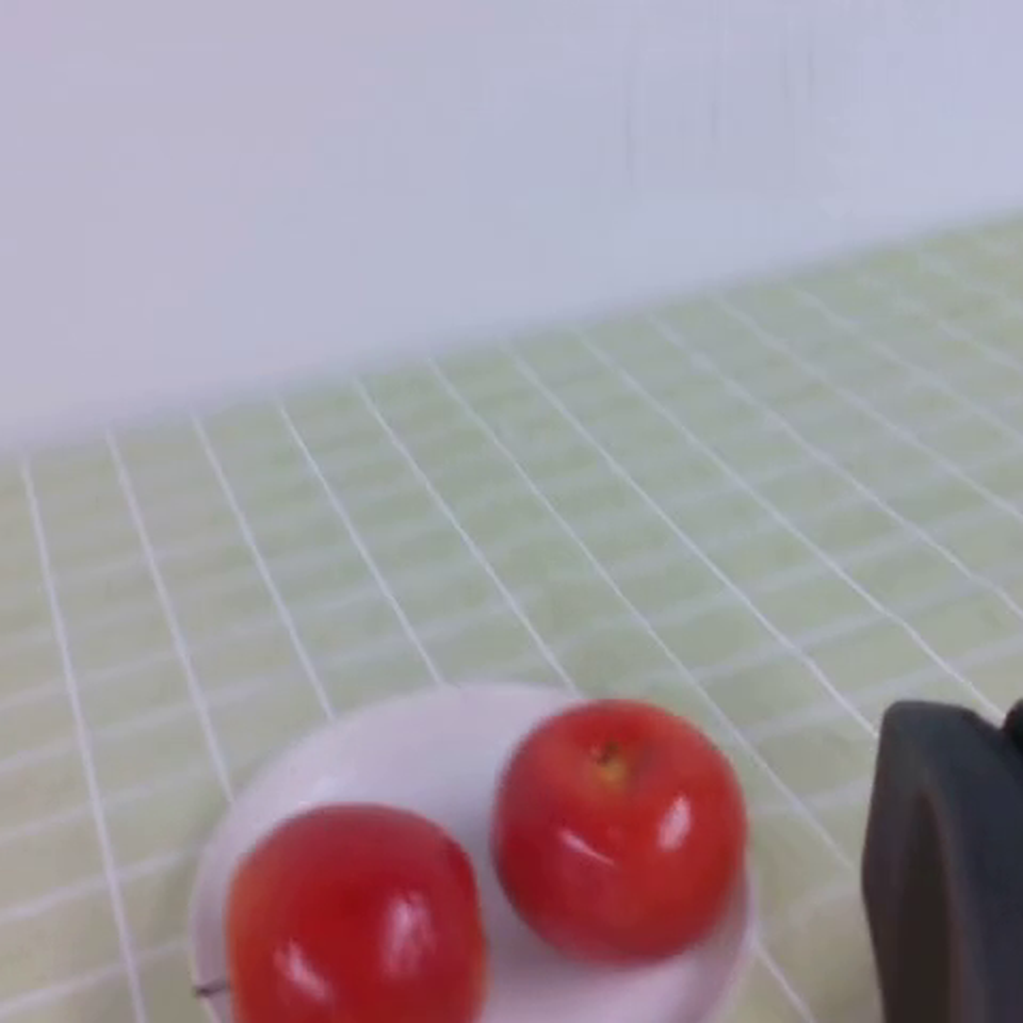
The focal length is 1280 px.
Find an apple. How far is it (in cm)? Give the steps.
Pixel: (619, 808)
Edge pixels: (604, 960), (634, 701)
Size in the image = sqrt((634 - 604)**2 + (960 - 701)**2) = 261 px
True size ~ 8.0 cm
Depth = focal length * true size / size in the image = 1280 * 8.0 / 261 = 39.2 cm
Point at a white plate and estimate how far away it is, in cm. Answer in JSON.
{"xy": [425, 751], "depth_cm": 50.2}
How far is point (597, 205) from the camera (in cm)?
78.4
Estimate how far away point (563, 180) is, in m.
0.766
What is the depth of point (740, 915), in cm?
42.3
